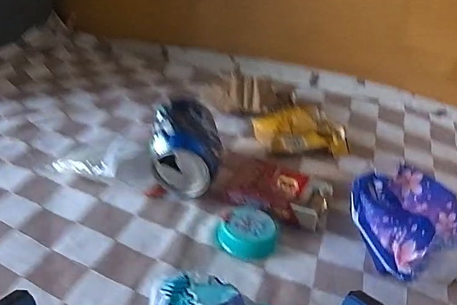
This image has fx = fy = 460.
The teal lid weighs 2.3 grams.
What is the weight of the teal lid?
2.3 grams
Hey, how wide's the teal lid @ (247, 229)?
Approximately 4.9 cm.
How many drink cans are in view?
There is one drink can in view.
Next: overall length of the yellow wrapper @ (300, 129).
Approximately 10.8 cm.
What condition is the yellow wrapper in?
Crumpled
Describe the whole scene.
Assorted litter, including a can, a round teal lid and several crumpled wrappers, is scattered on a checkered surface. A plain orange-brown panel stands behind it, and the tips of a dark gripper show at the bottom edge.
